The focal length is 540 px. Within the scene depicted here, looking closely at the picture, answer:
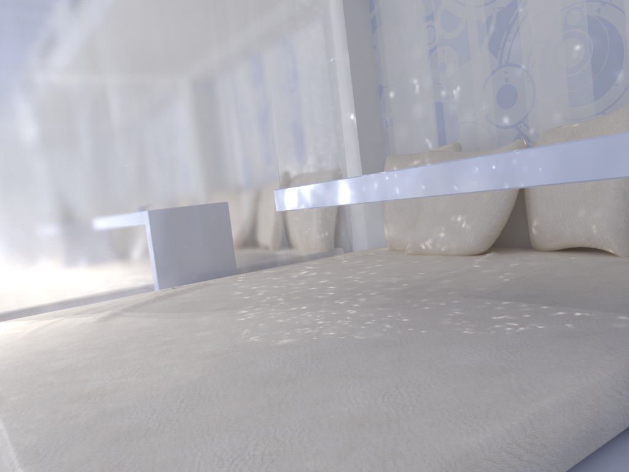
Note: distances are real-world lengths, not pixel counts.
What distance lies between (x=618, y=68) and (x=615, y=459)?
6.00ft

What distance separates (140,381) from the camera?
1035mm

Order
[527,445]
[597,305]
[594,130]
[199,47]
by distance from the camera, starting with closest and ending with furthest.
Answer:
[527,445] < [597,305] < [594,130] < [199,47]

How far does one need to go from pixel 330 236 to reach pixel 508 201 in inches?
46.5

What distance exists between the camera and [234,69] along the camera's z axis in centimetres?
275

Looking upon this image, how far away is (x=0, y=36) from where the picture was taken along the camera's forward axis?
2.17m

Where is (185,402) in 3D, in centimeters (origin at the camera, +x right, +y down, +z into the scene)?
(-21, 27, 89)

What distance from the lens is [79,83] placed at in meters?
2.32

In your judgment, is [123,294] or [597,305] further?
[123,294]

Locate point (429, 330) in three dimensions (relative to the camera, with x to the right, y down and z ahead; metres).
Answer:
(0.24, 0.20, 1.15)

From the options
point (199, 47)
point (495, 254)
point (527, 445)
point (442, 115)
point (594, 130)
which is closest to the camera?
point (527, 445)

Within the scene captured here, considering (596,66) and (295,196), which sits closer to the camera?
(295,196)

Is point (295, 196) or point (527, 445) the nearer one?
point (527, 445)

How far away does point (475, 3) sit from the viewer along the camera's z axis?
2.59 metres

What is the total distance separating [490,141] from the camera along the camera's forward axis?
2631mm

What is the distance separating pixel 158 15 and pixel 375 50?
1.27 m

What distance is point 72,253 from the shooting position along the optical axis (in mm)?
2287

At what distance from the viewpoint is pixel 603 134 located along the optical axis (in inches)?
74.0

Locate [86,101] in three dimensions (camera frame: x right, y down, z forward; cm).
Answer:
(-98, -58, 234)

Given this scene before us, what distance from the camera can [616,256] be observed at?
1767 millimetres

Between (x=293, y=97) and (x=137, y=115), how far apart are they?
86 centimetres

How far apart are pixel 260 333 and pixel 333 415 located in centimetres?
54

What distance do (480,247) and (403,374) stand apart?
4.49 ft
